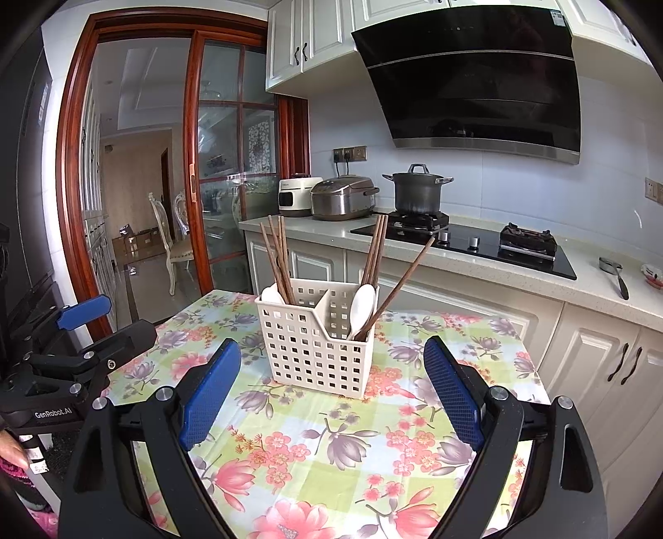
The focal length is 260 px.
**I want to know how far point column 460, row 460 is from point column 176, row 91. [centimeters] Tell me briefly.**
distance from point column 460, row 460 to point column 176, row 91 is roughly 500.2 cm

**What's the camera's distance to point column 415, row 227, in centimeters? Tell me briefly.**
The estimated depth of point column 415, row 227 from the camera is 93.3 cm.

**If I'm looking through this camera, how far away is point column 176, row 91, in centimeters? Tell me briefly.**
From the lens, point column 176, row 91 is about 282.5 cm away.

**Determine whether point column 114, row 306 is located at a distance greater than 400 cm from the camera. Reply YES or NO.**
NO

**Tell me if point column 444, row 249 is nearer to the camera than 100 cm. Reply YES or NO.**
YES

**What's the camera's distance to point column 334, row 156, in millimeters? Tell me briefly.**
From the viewpoint of this photo, point column 334, row 156 is 1537 mm away.

